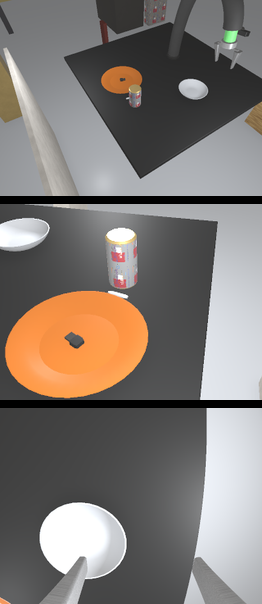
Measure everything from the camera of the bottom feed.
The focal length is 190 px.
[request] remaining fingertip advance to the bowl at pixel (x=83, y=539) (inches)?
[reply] That'd be 8.0 in.
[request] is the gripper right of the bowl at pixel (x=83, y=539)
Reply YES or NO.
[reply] YES.
